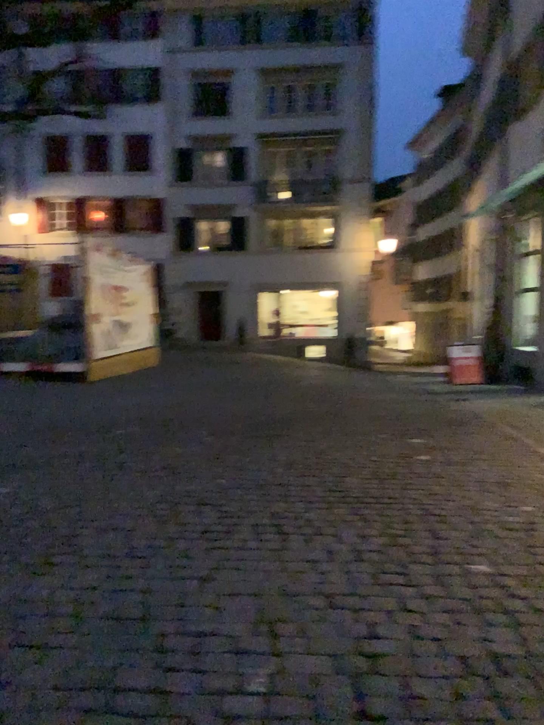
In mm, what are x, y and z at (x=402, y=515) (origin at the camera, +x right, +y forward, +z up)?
(856, 3914, -1048)

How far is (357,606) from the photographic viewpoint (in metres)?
2.69

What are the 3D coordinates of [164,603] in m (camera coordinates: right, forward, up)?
(-0.48, 2.69, -1.11)

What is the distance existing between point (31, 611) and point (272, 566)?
45.7 inches

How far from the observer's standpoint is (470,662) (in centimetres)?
227

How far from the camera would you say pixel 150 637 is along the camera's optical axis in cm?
241

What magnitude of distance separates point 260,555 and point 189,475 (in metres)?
1.64

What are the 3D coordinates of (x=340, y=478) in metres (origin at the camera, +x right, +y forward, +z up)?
(0.55, 4.78, -0.99)

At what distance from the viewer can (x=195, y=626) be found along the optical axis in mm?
2506

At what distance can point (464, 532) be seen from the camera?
362 cm

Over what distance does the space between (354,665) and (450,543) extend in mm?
1400

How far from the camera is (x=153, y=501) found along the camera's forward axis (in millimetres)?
4121

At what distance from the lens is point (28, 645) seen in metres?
2.33

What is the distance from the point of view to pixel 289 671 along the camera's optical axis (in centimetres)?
220

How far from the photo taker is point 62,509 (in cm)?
387
